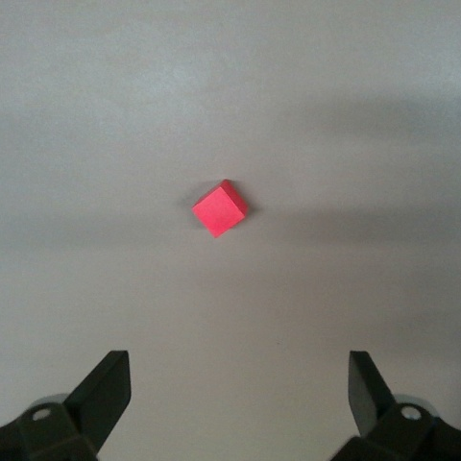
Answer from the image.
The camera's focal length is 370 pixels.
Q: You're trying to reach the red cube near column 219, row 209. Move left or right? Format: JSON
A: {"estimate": "left"}
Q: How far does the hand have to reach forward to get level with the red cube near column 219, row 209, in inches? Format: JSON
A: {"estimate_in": 6.4}
